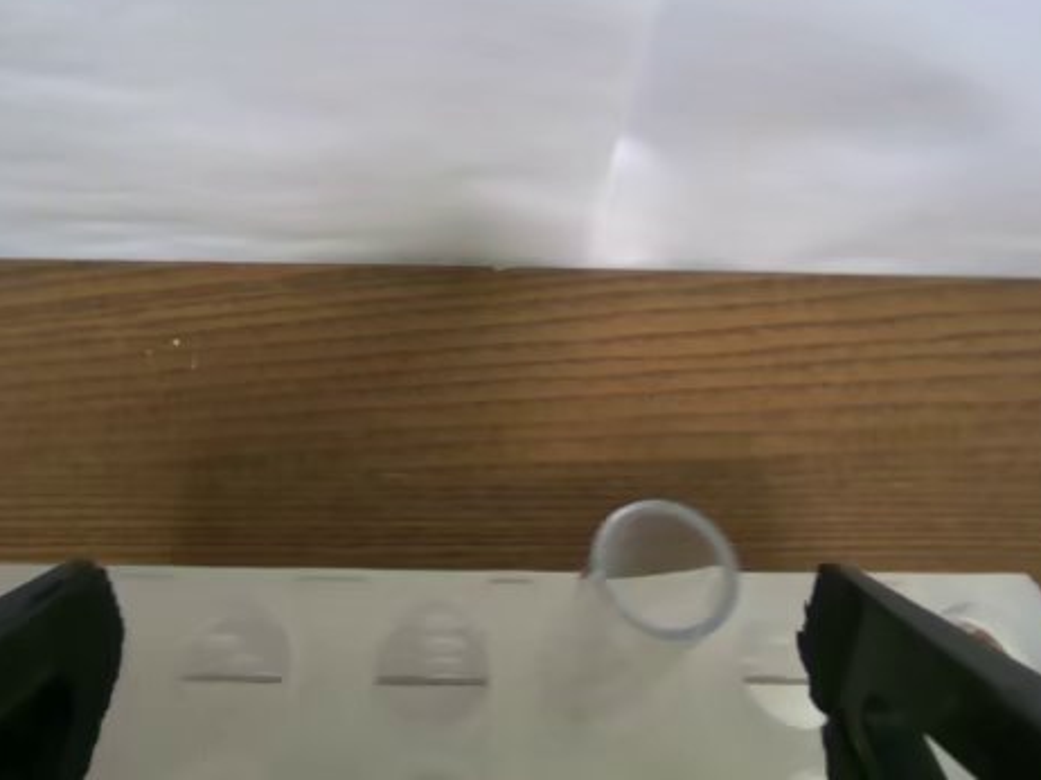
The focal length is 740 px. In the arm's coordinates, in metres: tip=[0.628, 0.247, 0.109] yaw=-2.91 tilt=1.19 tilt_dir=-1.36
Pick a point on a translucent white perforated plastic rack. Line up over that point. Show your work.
Translucent white perforated plastic rack: pixel (309, 675)
Spot straight below the gripper: (466, 651)
Offset right in the image ≈ -0.025 m
Offset up in the image ≈ -0.004 m
Image right, in the arm's axes = (cos(yaw), sin(yaw)) = (cos(-2.91), sin(-2.91)) = (-0.973, -0.230)
Image up, in the arm's axes = (-sin(yaw), cos(yaw)) = (0.230, -0.973)
Move = offset right × image right + offset up × image up = -0.025 × (-0.973, -0.230) + (-0.004) × (0.230, -0.973) = (0.023, 0.010) m
Goal = tip + move = (0.628, 0.247) + (0.023, 0.010) = (0.651, 0.257) m
Distance to move = √(0.023² + 0.010²) = 0.025 m
Lined up before moving (within 0.02 m)? 0.025 ≥ 0.02, so no
